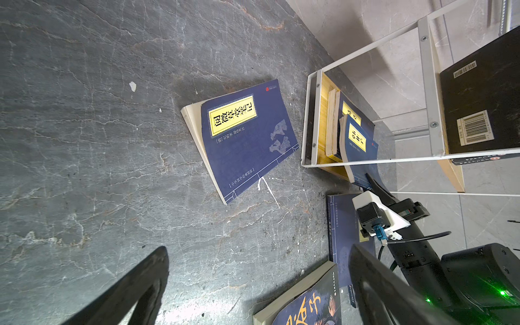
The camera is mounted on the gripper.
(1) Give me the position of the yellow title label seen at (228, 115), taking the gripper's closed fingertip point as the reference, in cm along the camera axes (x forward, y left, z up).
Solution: (15.5, 4.2, 10.0)
